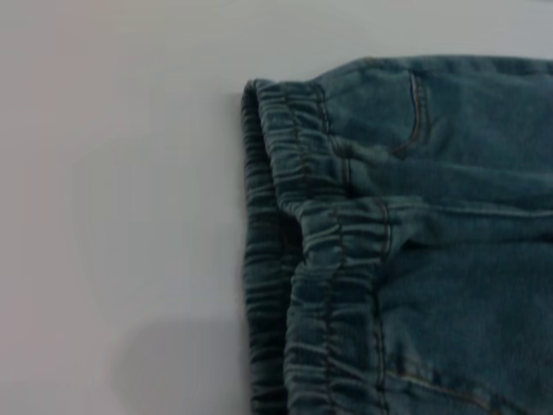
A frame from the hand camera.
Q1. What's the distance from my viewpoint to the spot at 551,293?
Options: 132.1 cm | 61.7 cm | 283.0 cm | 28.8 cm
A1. 28.8 cm

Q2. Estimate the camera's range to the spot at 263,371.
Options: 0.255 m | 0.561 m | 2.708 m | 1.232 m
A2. 0.255 m

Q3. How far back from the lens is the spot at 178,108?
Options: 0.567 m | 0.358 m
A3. 0.358 m

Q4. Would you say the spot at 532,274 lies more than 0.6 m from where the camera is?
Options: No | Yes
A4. No

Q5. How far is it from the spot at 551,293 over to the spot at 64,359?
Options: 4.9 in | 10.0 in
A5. 10.0 in

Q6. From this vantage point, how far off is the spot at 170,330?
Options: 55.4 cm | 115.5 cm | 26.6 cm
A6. 26.6 cm

